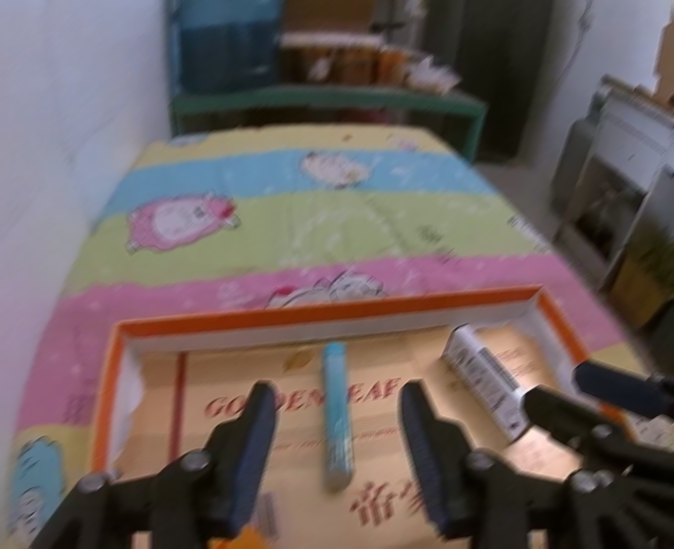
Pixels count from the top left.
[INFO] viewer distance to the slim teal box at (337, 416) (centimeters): 17
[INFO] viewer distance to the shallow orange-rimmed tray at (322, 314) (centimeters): 22
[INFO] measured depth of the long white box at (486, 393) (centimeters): 19
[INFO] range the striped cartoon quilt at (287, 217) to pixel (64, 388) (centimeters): 25
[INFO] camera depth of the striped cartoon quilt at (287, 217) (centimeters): 35
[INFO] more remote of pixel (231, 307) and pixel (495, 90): pixel (495, 90)
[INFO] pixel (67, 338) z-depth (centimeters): 21
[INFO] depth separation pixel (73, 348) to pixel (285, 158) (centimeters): 25
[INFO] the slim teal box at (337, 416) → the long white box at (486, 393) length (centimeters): 9
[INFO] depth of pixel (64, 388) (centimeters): 18
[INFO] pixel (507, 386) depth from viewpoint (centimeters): 18
